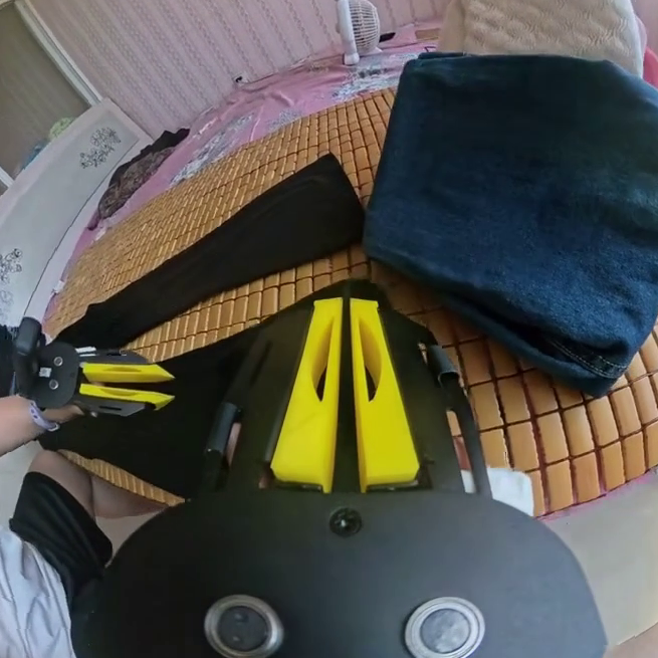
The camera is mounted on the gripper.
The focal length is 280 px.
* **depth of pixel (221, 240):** 46.9 cm.
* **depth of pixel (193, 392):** 33.9 cm.
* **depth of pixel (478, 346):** 23.2 cm.
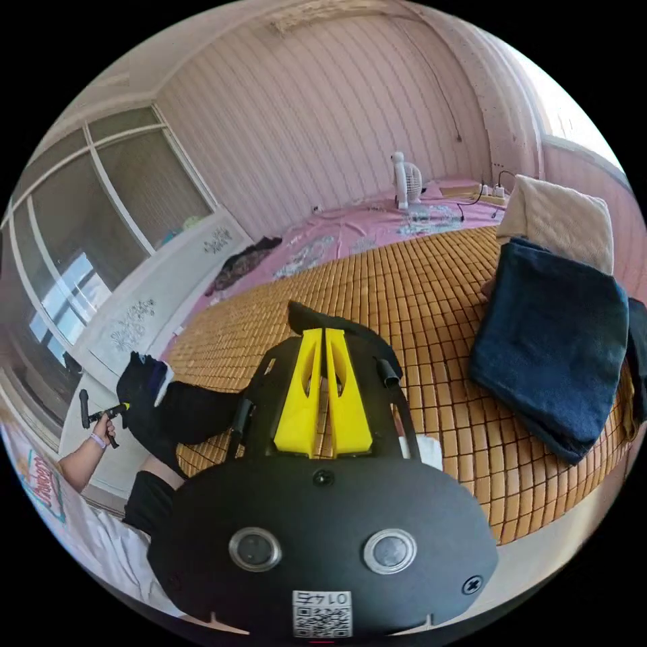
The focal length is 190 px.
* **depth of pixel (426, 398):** 27.3 cm.
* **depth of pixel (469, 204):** 65.1 cm.
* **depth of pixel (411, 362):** 32.7 cm.
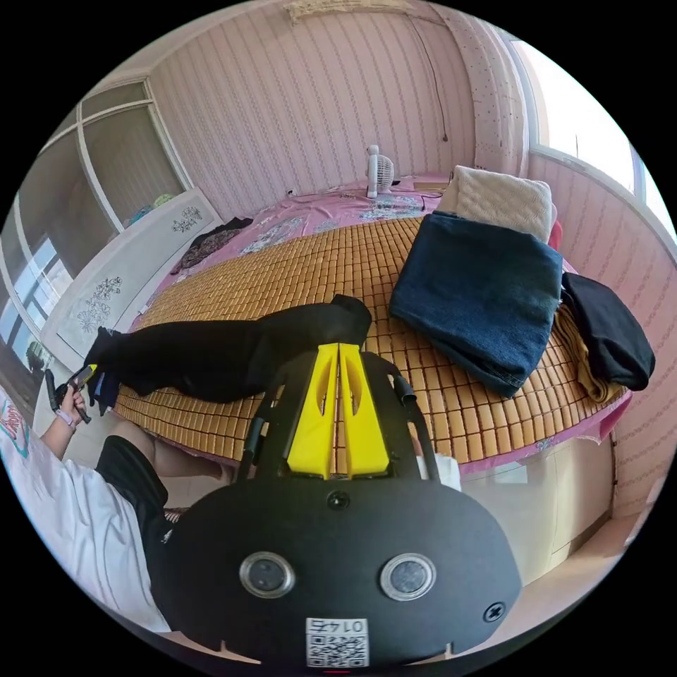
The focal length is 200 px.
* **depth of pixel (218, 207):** 152.0 cm.
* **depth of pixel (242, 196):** 147.1 cm.
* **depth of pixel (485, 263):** 27.1 cm.
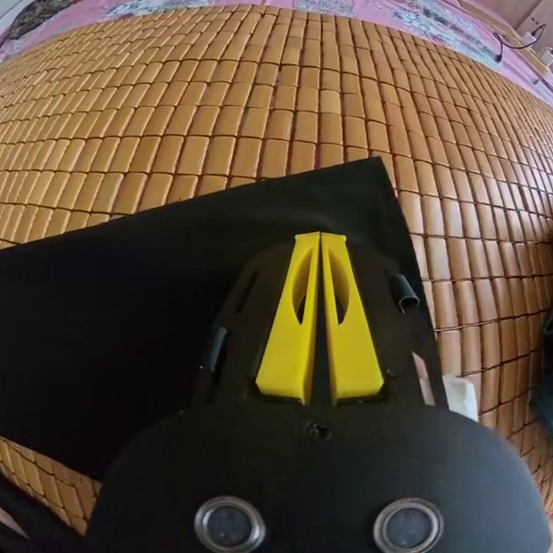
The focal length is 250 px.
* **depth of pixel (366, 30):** 25.1 cm.
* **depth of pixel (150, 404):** 14.8 cm.
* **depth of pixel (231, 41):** 23.2 cm.
